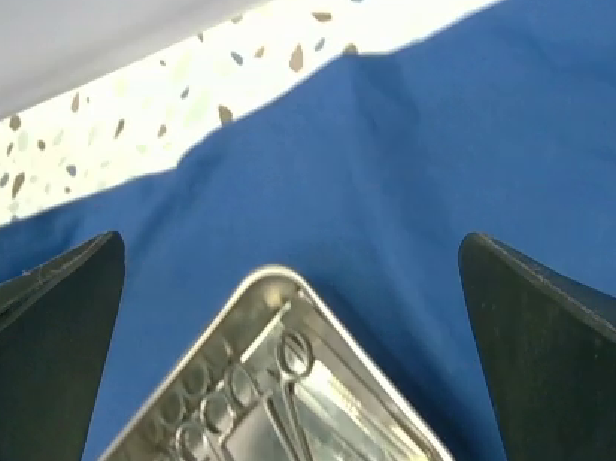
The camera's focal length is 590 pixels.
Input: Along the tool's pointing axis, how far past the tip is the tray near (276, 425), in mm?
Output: 24 millimeters
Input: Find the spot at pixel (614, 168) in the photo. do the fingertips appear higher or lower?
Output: lower
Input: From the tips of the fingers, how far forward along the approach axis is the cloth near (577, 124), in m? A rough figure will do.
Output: 0.12 meters
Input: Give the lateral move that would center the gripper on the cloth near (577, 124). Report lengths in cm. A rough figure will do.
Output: 14 centimeters to the right
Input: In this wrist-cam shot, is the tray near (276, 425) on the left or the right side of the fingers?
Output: left
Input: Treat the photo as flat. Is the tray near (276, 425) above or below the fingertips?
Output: below
